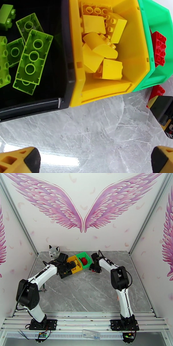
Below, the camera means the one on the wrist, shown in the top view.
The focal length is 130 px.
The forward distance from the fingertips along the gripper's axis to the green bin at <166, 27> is 22.8cm.
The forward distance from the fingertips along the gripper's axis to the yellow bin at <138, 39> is 14.9cm.
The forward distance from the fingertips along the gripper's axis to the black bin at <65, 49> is 7.6cm.
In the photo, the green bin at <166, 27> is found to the right of the gripper.
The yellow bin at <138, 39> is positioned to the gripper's right.
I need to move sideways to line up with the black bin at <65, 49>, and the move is 3.4cm to the left.
